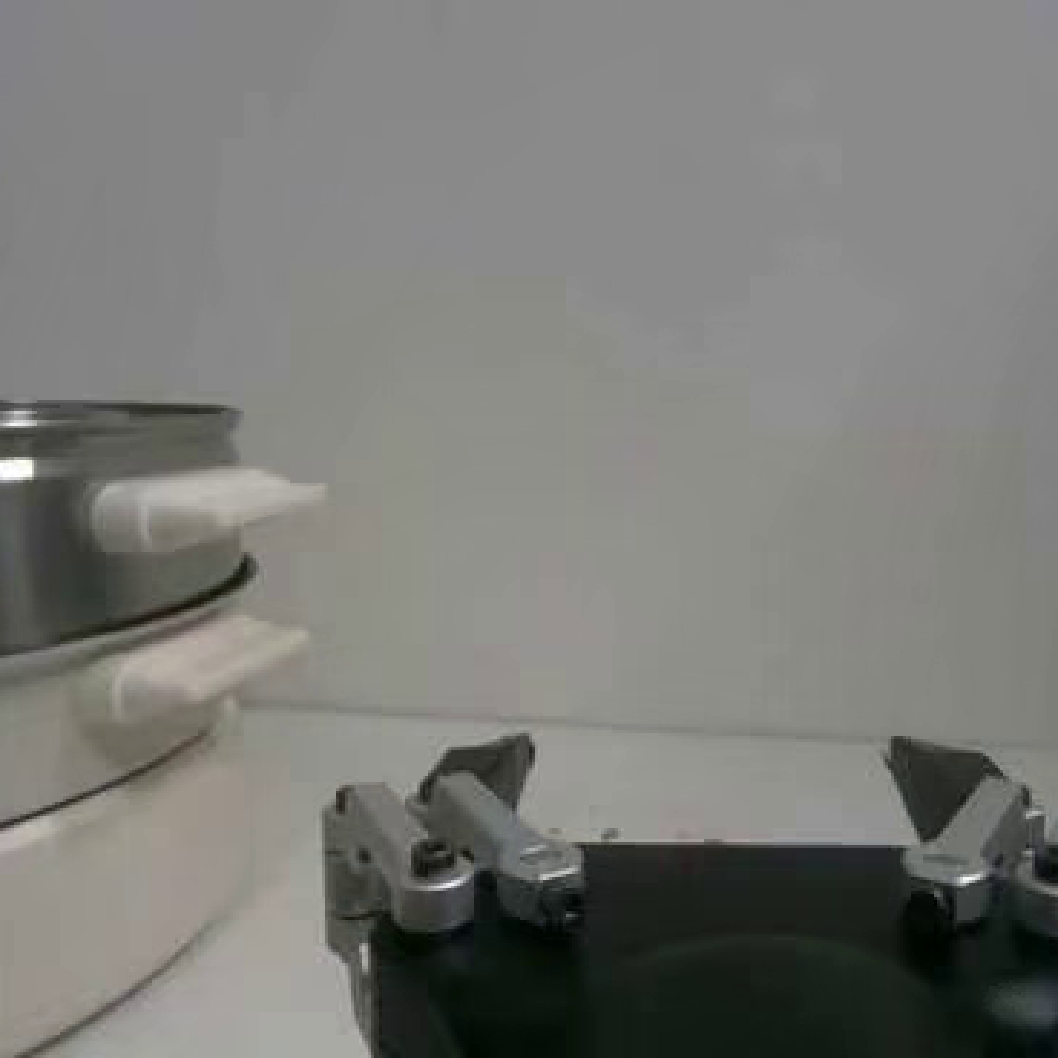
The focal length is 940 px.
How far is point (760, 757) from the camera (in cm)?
60.6
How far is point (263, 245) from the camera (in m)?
0.632
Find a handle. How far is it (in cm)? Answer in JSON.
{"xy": [162, 513], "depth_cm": 31.3}
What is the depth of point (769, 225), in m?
0.585
